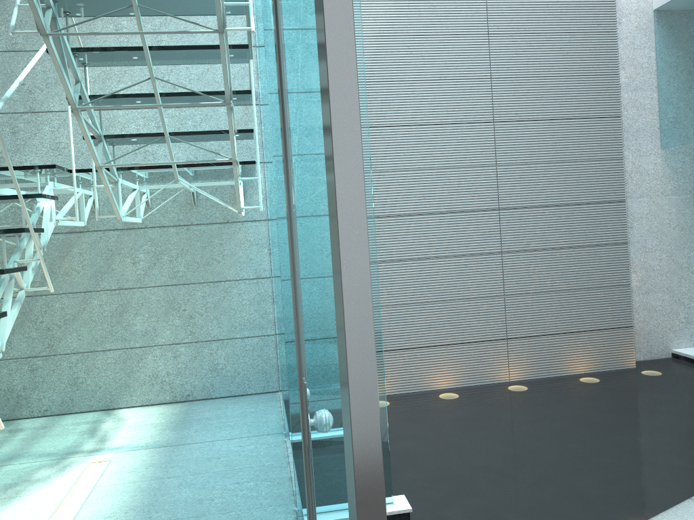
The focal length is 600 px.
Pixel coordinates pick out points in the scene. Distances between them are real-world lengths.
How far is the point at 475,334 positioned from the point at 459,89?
5.71ft

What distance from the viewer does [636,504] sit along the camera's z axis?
2.41 m

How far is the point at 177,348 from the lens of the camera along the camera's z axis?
162 inches

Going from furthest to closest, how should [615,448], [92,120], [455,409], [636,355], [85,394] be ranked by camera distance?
[636,355]
[85,394]
[455,409]
[615,448]
[92,120]

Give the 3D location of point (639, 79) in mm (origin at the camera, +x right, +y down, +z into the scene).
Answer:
(2259, -1234, 4639)

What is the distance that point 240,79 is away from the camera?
416cm

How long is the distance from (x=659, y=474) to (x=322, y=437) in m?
2.36

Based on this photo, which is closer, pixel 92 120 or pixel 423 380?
pixel 92 120

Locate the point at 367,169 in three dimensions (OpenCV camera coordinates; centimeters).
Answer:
(8, -28, 239)

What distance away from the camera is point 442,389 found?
13.9 ft

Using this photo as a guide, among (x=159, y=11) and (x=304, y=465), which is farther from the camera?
(x=159, y=11)

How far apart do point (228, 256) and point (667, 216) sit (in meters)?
3.38

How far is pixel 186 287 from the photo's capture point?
412 centimetres

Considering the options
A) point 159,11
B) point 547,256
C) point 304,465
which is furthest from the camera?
point 547,256

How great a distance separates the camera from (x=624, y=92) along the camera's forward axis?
4622 mm

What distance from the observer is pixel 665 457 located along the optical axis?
9.32 ft

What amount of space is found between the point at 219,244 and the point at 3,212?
1405mm

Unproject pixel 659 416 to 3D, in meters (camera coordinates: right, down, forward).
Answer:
(1.77, 1.00, 3.41)

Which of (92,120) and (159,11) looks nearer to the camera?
(159,11)

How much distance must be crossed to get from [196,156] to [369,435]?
12.4 feet

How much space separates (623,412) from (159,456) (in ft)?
8.60

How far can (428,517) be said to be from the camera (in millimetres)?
2415

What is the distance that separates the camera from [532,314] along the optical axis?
4.32m
